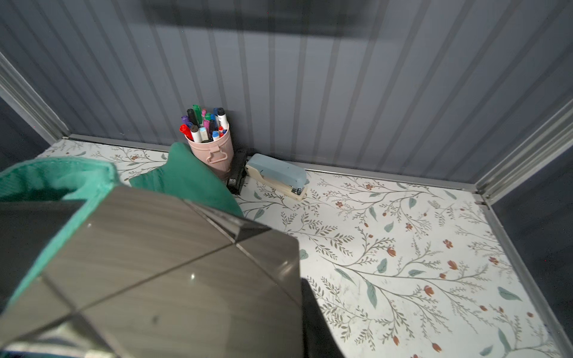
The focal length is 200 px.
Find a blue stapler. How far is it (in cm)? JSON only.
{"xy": [277, 177], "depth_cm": 44.3}
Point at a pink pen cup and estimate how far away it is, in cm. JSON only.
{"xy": [210, 145], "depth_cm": 40.9}
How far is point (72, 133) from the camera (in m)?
0.630
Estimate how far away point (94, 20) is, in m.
0.385
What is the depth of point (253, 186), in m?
0.479
